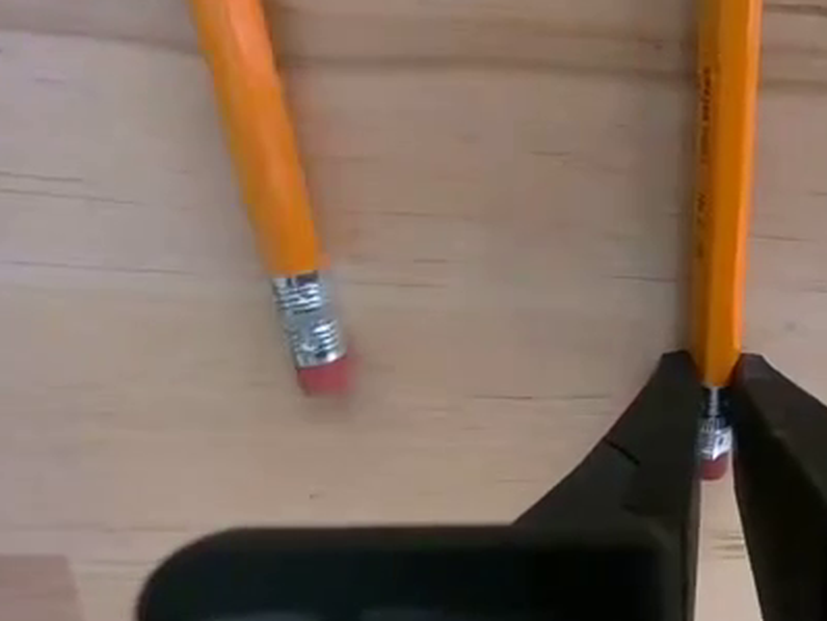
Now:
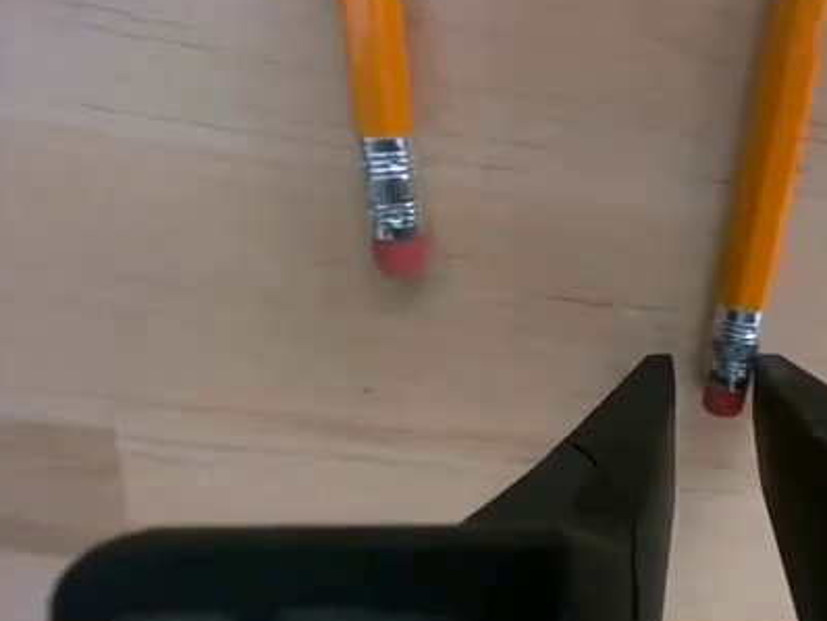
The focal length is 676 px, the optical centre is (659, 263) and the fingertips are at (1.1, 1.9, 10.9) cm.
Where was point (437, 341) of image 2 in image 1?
[372, 449]
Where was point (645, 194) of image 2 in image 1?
[565, 295]
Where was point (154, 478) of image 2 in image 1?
[111, 595]
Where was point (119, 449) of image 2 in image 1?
[73, 573]
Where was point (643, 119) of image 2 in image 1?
[554, 228]
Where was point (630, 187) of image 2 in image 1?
[550, 291]
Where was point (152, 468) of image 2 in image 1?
[110, 586]
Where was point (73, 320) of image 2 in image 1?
[7, 460]
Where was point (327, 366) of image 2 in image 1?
[265, 482]
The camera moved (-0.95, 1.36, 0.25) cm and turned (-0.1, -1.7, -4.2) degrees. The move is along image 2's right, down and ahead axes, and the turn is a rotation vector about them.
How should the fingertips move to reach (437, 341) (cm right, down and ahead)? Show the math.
Same point in image 1: (372, 449)
Lens distortion: small
Without the rotation = (372, 449) rotated by (0.1, 1.7, 4.2) degrees = (383, 425)
Disparity in y = 425 - 341 = 84 px
Pixels from centre = 425 - 263 = 162 px
Depth = (focal length * move down - pixels from centre * move ahead) / disparity = (676 * 1.36 - 162 * 0.25) / 84 = (919.36 - 40.5) / 84 = 878.86 / 84 = 10.5 cm
Right of the camera = (x - centre x) * depth / focal length = (437 - 659) * 10.5 / 676 = -3.4 cm
Down from the camera = (y - centre y) * depth / focal length = (341 - 263) * 10.5 / 676 = 1.2 cm
Offset = (right, down, depth) - fingertips = (-3.4, 1.2, 10.5) - (1.1, 1.9, 10.9) = (-4.5, -0.7, -0.4) cm
If I closed now, would that point be between the fingertips? maybe
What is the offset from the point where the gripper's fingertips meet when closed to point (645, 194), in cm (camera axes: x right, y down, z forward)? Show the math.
Same point in image 1: (565, 295)
Lens distortion: small
Without the rotation = (565, 295) rotated by (0.1, 1.7, 4.2) degrees = (583, 287)
Disparity in y = 287 - 194 = 93 px
Pixels from centre = 287 - 263 = 24 px
Depth = (focal length * move down - pixels from centre * move ahead) / disparity = (676 * 1.36 - 24 * 0.25) / 93 = (919.36 - 6) / 93 = 913.36 / 93 = 9.8 cm
Right of the camera = (x - centre x) * depth / focal length = (645 - 659) * 9.8 / 676 = -0.2 cm
Down from the camera = (y - centre y) * depth / focal length = (194 - 263) * 9.8 / 676 = -1.0 cm
Offset = (right, down, depth) - fingertips = (-0.2, -1.0, 9.8) - (1.1, 1.9, 10.9) = (-1.3, -2.9, -1.1) cm
If I closed now, would that point be between the fingertips? no
